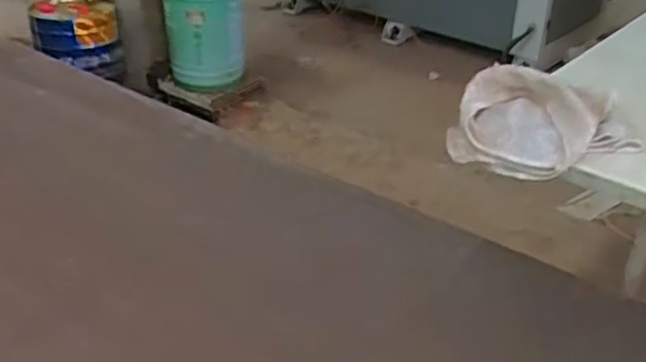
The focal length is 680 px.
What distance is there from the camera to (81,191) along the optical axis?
911mm

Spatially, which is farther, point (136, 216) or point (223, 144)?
point (223, 144)

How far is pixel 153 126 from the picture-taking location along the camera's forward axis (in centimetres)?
105.3

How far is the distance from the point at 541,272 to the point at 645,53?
1.112 feet

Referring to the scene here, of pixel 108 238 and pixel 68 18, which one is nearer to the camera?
pixel 108 238

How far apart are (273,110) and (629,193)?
72.97 inches

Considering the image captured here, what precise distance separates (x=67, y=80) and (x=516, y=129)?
0.76 meters

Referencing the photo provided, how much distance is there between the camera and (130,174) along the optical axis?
1.01m

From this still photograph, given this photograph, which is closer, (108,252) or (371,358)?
(371,358)

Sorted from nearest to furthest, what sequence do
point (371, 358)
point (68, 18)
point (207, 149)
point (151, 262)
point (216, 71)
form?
point (371, 358) → point (151, 262) → point (207, 149) → point (68, 18) → point (216, 71)

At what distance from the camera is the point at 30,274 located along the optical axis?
76.0 cm

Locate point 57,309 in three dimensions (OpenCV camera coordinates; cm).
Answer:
(-29.2, 14.2, 75.1)

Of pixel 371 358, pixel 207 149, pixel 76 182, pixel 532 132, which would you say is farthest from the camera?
pixel 207 149

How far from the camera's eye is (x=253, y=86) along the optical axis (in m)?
2.52

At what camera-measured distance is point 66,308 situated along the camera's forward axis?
0.75m

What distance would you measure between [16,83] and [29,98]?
0.04m

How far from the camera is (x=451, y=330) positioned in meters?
0.75

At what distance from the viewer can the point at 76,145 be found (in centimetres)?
107.2

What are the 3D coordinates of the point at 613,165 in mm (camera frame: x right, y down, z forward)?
(295, -16, 683)

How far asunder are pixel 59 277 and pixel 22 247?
62 millimetres

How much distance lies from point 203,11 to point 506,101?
159.0 cm

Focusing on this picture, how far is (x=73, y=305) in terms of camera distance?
760 mm

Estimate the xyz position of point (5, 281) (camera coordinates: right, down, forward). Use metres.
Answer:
(-0.348, 0.110, 0.747)
